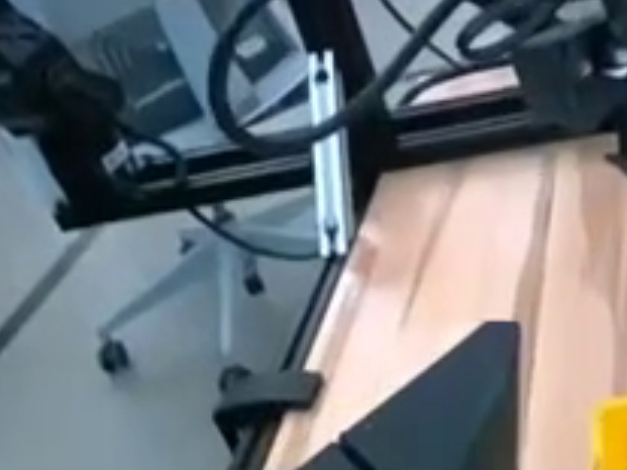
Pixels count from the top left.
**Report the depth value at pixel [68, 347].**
257.5 centimeters

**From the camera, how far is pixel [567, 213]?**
64.3 centimeters

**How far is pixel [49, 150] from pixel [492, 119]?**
36.0 centimeters

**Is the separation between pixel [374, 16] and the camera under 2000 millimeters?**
yes

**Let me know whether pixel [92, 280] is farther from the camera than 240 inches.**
no

